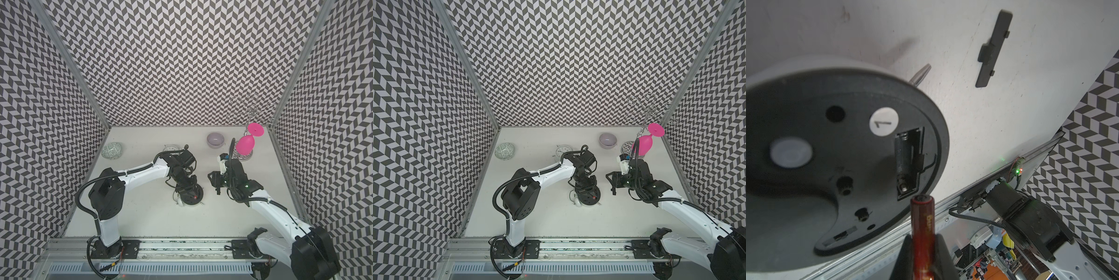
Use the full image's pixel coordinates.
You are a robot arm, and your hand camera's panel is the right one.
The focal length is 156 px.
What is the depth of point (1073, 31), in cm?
20.6
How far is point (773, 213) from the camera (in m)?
0.060
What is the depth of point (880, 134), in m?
0.070
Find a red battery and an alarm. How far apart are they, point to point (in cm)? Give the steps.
Red battery: pixel (921, 225), depth ≈ 8.0 cm
Alarm: pixel (799, 157), depth ≈ 5.6 cm
Difference across the image ≈ 5.7 cm
Depth difference = 8.0 - 5.6 = 2.4 cm
Straight-line distance = sqrt(difference across the image^2 + depth difference^2) = sqrt(5.7^2 + 2.4^2) = 6.2 cm
